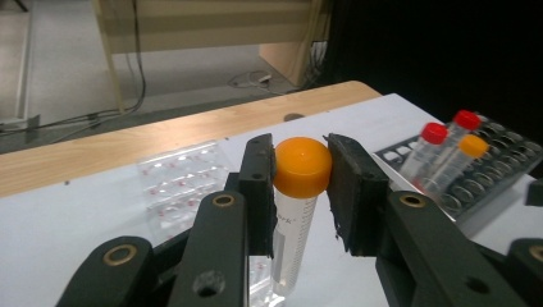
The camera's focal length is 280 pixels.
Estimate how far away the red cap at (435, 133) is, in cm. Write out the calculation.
Physical span ≈ 1.9 cm
Edge pixels: (424, 128), (444, 138)
Span in pixels = √((444 − 424)² + (138 − 128)²) = 22 px
Depth = focal length × physical span ÷ span in pixels = 280 × 1.9 ÷ 22 = 24.2 cm
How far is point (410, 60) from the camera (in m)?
1.12
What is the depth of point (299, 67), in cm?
188.6
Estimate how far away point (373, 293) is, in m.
0.27
